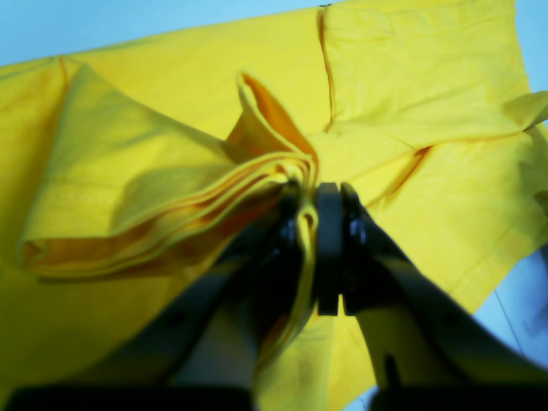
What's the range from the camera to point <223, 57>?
0.194 meters
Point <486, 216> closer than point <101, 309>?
No
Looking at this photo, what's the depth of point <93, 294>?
0.150 meters
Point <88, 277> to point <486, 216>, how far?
0.257 meters
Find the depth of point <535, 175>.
0.242 meters
